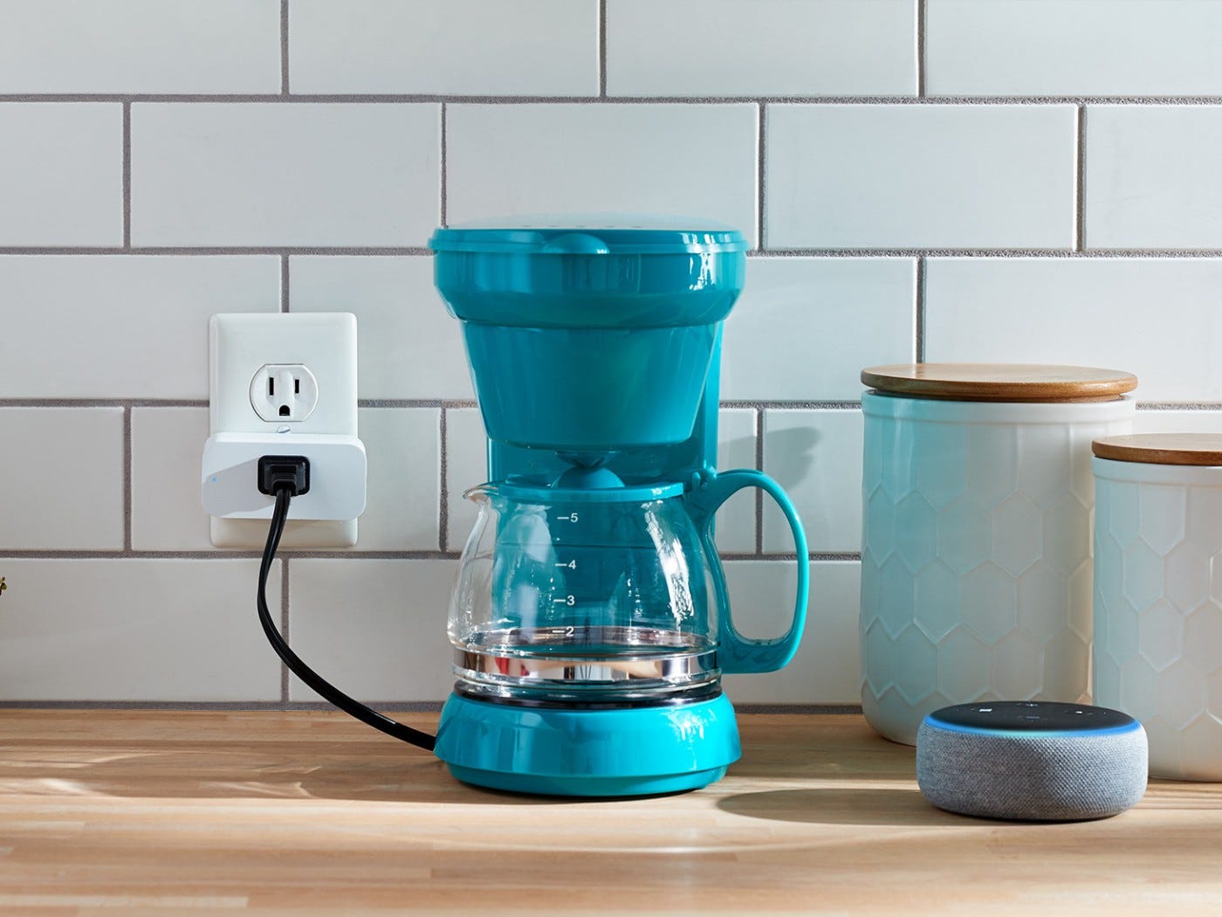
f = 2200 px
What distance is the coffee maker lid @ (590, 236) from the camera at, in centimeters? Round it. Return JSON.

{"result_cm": 93}

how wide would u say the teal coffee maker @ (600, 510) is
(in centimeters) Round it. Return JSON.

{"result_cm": 14}

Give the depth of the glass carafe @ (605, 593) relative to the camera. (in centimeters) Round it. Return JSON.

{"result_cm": 101}

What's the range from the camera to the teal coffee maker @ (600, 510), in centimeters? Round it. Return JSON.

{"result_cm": 100}

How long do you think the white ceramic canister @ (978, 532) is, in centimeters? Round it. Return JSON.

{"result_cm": 18}

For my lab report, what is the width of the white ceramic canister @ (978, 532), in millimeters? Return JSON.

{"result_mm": 107}

